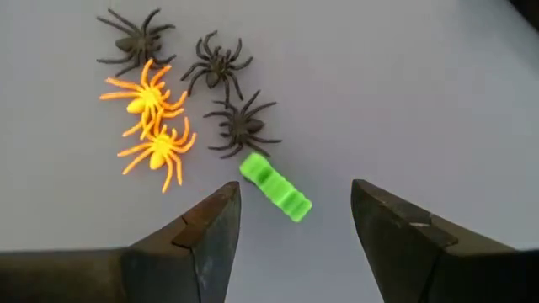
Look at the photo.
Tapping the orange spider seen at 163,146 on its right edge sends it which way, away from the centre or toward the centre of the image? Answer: Away from the centre.
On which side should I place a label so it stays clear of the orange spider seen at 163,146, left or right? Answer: Right.
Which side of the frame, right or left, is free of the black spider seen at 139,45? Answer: Right.
